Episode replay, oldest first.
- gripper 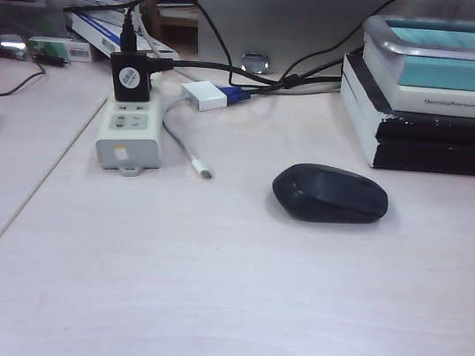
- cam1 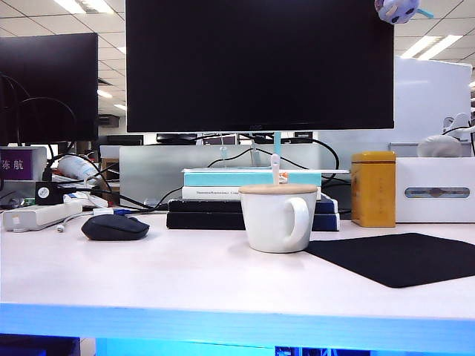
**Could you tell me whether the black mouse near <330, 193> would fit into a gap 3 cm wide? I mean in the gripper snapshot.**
No.

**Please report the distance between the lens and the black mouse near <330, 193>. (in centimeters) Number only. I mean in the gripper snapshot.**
32

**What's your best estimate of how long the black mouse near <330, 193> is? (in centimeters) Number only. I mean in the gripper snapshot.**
10

